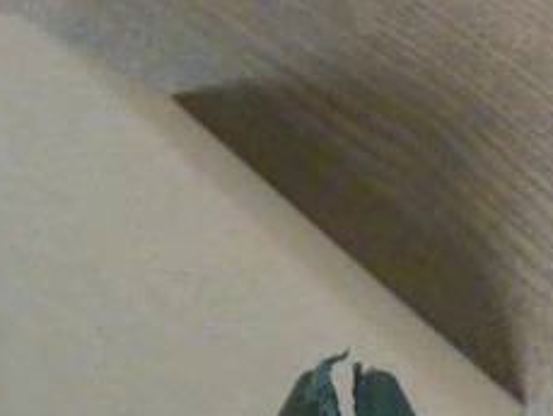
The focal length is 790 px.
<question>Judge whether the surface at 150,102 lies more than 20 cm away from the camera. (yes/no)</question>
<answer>yes</answer>
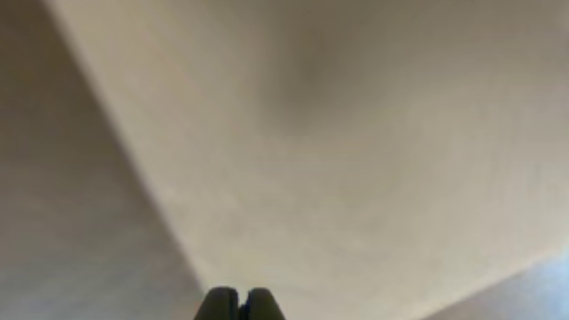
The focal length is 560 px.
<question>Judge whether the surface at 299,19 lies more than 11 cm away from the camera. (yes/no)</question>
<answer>yes</answer>
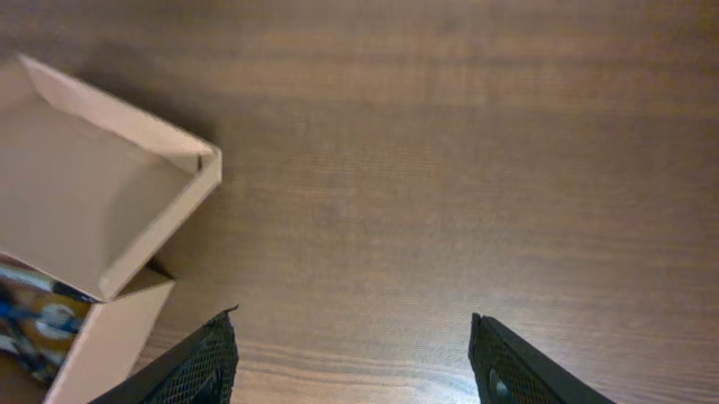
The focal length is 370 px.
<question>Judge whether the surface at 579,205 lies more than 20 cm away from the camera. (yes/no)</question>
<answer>yes</answer>
